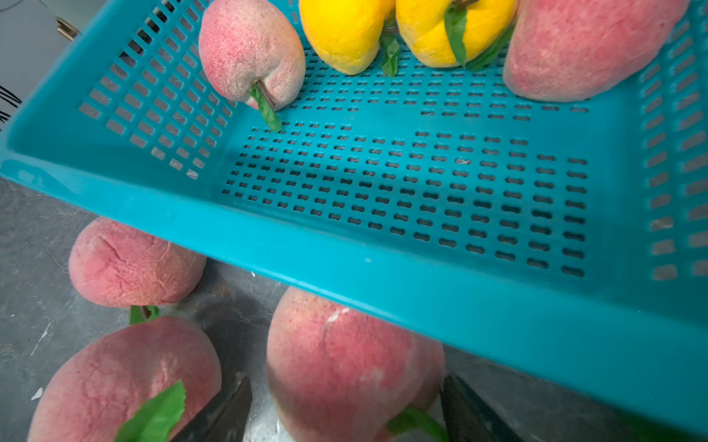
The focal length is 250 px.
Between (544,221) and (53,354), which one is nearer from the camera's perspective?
(544,221)

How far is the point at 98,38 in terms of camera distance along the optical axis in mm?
157

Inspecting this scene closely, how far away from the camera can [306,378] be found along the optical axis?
0.260 feet

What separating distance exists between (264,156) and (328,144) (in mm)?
60

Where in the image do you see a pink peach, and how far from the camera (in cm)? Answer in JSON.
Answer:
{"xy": [337, 352], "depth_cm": 7.8}

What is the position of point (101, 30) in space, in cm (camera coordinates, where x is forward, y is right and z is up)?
(15.8, -15.6, 11.4)

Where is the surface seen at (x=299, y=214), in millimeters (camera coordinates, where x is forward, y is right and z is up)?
(186, -36, 4)

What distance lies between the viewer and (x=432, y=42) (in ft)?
0.543

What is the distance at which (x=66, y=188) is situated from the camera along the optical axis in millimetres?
96

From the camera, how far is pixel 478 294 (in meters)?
0.045

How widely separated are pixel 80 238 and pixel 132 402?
96 millimetres

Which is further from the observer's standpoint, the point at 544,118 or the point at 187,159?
the point at 187,159

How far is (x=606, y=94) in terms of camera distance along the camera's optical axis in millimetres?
152

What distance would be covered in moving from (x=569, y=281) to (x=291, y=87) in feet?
0.722

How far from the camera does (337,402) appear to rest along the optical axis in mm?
75

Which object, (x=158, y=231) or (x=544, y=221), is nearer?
(x=158, y=231)

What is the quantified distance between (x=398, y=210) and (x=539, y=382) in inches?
4.25

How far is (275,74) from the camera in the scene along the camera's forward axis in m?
0.191
